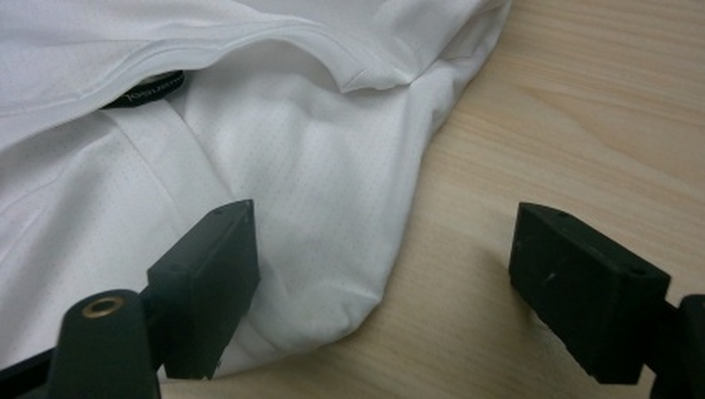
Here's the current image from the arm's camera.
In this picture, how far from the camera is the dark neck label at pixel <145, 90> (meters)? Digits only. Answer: 0.132
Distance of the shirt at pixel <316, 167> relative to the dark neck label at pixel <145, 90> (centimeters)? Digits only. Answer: 7.7
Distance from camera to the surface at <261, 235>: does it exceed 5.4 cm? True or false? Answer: True.
